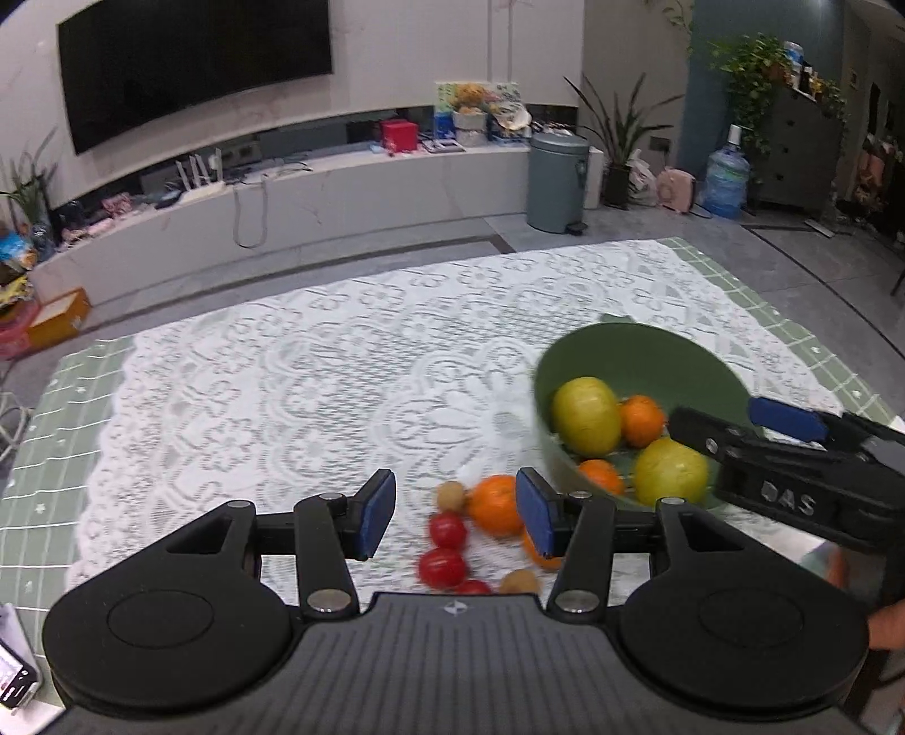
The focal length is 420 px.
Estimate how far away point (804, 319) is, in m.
1.259
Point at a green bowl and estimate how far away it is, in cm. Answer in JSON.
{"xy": [636, 358], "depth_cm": 36.7}
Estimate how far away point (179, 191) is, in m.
1.372
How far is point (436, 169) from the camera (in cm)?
156.7
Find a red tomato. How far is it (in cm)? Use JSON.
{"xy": [441, 567], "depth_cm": 25.8}
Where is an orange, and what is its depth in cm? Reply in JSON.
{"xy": [491, 501], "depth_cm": 28.6}
